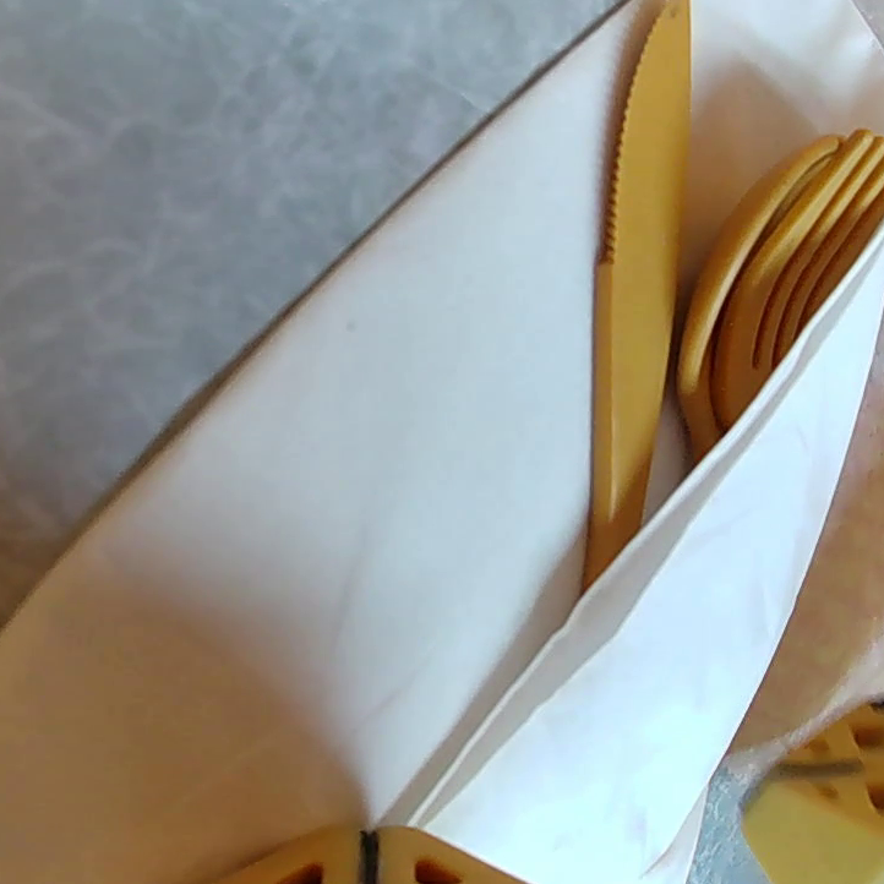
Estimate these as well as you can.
(1) Suppose a camera move to centre the tan knife at (639, 272) is too large. Which side of centre will the tan knife at (639, 272) end up on, right or left?
A) right
B) left
Solution: B) left
(2) Pushed sideways the short way to the frame's border, which border does the tan knife at (639, 272) hit, left or right?
A) right
B) left
Solution: A) right
